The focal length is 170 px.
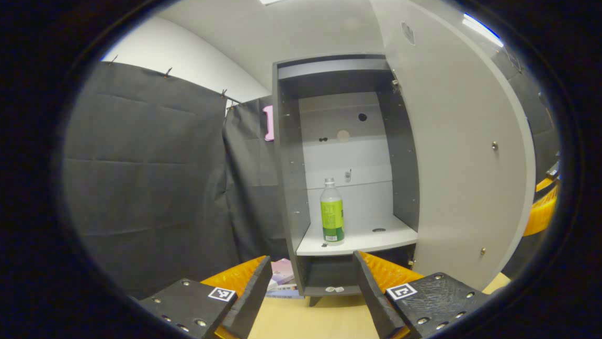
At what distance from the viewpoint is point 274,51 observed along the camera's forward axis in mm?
2023

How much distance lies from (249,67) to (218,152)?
90.97 inches

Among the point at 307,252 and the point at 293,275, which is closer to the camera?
the point at 307,252

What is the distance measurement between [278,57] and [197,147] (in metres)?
2.325

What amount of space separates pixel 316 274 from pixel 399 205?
451 millimetres

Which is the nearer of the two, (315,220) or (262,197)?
(315,220)

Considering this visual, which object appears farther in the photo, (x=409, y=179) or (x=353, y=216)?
(x=353, y=216)

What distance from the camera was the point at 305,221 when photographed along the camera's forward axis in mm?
627

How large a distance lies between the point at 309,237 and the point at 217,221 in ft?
2.572

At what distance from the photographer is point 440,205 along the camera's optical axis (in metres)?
0.269

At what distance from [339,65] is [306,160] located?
1.525 feet

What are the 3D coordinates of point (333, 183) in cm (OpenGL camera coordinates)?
(9.6, -4.7, -48.0)

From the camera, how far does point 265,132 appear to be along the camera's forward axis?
1.259 m

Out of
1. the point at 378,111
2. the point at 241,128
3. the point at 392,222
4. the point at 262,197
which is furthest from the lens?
the point at 241,128

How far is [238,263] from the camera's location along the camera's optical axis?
1020mm

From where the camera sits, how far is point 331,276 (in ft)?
1.661

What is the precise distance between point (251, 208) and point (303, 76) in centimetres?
100.6

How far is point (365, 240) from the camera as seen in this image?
18.17 inches

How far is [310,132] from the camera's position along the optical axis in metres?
0.737

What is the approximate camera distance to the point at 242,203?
114.7 centimetres

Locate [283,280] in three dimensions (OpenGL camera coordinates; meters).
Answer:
(-0.079, -0.541, -0.570)

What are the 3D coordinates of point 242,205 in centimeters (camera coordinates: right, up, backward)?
(-42.4, -29.4, -114.5)

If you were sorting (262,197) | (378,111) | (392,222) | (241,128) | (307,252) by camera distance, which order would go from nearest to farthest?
(307,252)
(392,222)
(378,111)
(262,197)
(241,128)
